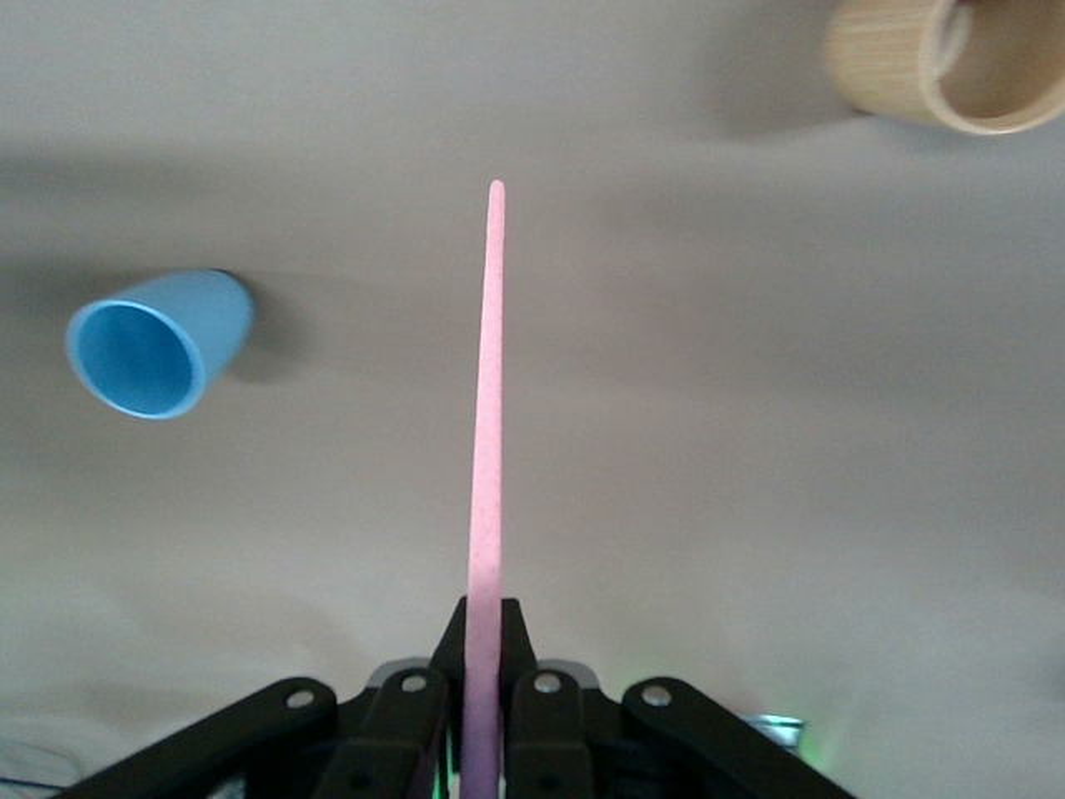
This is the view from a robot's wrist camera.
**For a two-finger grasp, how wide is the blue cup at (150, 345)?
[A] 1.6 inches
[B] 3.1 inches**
B

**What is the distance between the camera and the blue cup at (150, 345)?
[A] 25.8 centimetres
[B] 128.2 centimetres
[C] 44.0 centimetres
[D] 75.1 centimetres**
C

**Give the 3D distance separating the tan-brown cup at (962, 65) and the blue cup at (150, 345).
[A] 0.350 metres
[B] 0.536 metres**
B

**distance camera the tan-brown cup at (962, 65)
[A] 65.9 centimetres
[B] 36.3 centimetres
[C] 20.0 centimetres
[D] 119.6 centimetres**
B

